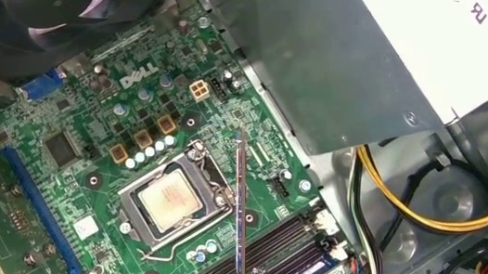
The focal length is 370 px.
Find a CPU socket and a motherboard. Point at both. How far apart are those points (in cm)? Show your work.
CPU socket: pixel (185, 194), depth: about 23.8 cm
Motherboard: pixel (85, 185), depth: about 24.3 cm
Gap in the image plane: about 6.6 cm
Depth gap = 24.3 - 23.8 = 0.5 cm
Distance = sqrt(gap in the image plane^2 + depth gap^2) = sqrt(6.6^2 + 0.5^2) = 6.6 cm
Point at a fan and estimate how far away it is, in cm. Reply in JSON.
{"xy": [18, 0], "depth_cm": 14.2}
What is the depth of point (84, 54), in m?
0.245
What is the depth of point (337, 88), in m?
0.162
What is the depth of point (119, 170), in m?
0.245
